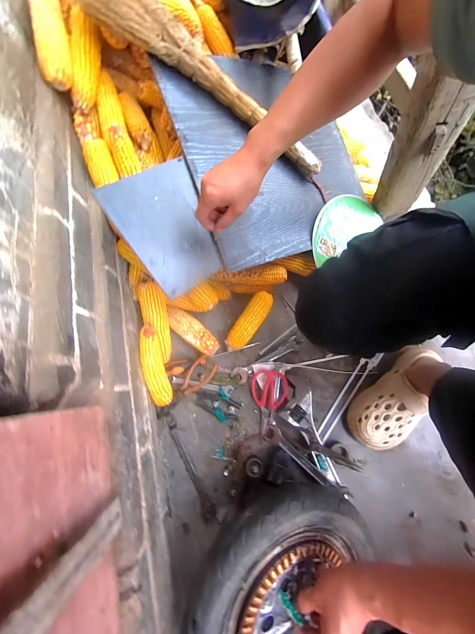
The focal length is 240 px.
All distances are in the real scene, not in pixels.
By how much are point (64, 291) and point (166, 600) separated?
55.1 centimetres

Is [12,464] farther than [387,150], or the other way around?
[387,150]

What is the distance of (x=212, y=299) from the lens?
575 millimetres

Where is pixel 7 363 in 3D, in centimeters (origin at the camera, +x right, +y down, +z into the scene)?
(-26.3, 5.0, 28.5)

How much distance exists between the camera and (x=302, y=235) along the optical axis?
559 mm

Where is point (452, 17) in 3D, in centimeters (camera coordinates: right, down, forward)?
(18.7, -26.2, 18.7)

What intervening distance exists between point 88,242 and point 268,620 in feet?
2.35

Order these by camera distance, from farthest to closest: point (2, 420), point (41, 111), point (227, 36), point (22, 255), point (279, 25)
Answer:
point (227, 36) > point (279, 25) > point (41, 111) > point (22, 255) > point (2, 420)

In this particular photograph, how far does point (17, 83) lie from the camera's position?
39.2 cm

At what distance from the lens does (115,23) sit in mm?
417

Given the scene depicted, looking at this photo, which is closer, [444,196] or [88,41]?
[88,41]

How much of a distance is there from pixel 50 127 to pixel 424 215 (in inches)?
26.53

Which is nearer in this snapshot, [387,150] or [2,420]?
[2,420]

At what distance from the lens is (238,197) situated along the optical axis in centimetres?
34.5

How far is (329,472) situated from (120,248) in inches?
27.13

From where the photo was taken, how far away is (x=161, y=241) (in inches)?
17.59

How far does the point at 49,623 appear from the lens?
0.23m

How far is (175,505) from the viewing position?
0.55 m

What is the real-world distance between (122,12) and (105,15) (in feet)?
0.11

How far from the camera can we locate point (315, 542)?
42.8 centimetres

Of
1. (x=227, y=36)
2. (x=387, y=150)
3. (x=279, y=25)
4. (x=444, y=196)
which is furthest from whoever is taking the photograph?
(x=444, y=196)

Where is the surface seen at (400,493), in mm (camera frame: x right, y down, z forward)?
(365, 389, 552)

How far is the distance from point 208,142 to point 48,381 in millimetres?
516
